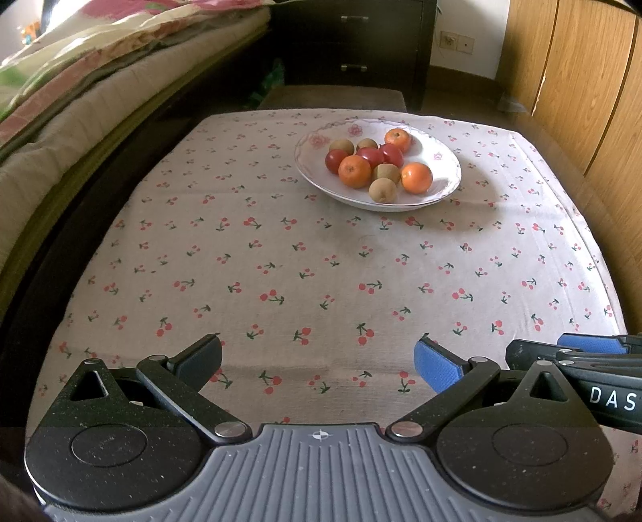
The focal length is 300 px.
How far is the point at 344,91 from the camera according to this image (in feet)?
1.76

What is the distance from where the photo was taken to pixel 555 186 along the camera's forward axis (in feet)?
1.08

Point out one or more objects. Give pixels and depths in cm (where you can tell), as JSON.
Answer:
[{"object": "white plate", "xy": [441, 189]}, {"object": "cherry-print cloth", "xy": [321, 261], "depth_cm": 26.3}]

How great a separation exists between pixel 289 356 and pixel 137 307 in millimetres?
144

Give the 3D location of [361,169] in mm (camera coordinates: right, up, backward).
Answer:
(43, 103, -291)

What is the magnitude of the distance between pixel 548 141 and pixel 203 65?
1136 mm

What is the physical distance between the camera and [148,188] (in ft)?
1.07

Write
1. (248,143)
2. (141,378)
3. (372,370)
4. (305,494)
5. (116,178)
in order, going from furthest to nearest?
(248,143)
(116,178)
(372,370)
(141,378)
(305,494)

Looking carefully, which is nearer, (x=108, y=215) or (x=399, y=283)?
(x=399, y=283)

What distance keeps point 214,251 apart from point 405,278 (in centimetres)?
17.5

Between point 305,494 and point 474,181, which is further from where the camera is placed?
point 474,181

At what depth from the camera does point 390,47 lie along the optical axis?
2.721 feet

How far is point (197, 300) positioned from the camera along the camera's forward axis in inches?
9.35

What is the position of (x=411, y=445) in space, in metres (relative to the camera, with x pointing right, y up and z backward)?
(0.020, -0.038, -0.056)

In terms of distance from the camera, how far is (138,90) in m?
0.31

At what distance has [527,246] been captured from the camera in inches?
10.55

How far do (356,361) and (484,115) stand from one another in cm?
135.2

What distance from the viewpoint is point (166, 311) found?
229 millimetres
